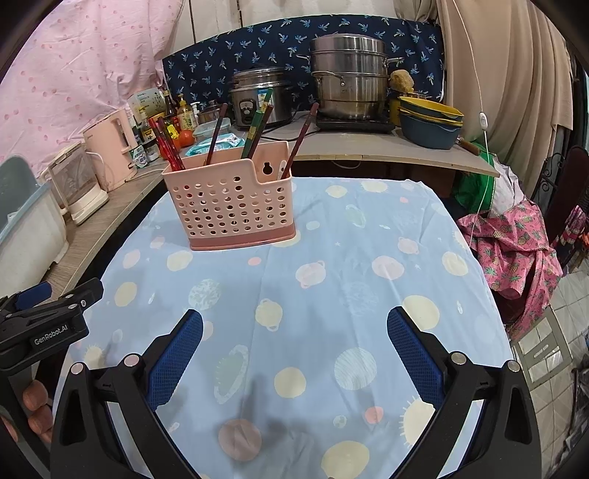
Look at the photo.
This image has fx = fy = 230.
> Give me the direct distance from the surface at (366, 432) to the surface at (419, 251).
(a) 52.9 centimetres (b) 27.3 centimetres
b
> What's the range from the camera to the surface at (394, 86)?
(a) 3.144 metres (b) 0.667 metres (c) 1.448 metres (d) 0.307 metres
b
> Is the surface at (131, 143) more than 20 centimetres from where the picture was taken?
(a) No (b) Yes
b
